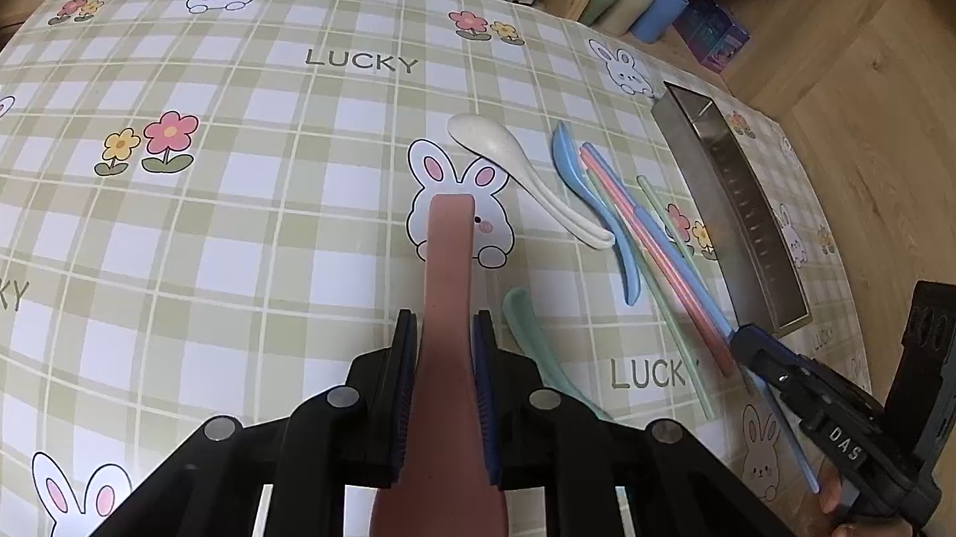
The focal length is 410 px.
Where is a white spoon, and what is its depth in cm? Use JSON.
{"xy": [483, 136], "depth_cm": 28.3}
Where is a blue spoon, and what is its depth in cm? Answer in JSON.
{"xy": [564, 148], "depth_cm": 30.0}
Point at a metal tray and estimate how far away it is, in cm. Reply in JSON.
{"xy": [773, 279], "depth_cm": 31.7}
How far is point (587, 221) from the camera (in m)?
0.279
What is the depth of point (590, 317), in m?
0.249
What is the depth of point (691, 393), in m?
0.239
